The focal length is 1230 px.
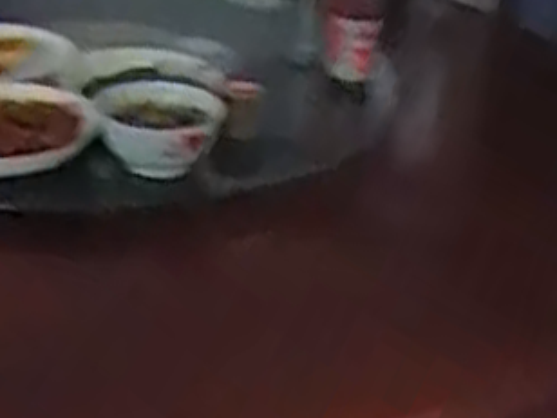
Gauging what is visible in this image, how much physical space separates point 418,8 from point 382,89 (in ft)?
1.38

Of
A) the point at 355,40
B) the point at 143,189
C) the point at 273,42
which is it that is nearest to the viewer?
the point at 143,189

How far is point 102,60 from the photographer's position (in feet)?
4.34

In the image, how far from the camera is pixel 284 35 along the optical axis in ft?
4.95

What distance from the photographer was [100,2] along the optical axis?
157.8 centimetres

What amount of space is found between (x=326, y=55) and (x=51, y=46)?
318 mm

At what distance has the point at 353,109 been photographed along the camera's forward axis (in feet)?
4.76

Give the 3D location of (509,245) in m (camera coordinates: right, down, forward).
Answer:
(0.245, 0.038, 1.301)

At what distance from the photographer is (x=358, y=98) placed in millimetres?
1445

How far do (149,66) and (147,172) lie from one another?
0.18 metres

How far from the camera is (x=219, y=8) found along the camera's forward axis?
1.66m

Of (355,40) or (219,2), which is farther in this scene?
(219,2)

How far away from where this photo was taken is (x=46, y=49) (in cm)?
133.2

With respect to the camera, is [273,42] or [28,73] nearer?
[28,73]

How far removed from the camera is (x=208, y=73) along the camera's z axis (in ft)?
4.30

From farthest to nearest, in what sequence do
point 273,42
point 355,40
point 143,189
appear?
1. point 273,42
2. point 355,40
3. point 143,189

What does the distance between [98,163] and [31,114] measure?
10.3 centimetres

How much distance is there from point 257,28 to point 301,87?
117mm

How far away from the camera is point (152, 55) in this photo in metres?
1.35

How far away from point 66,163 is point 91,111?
0.193 feet

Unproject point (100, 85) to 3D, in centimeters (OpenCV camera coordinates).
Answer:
(-17.9, -12.4, 125.2)

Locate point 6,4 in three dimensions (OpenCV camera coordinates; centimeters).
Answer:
(-32.0, -24.1, 147.0)
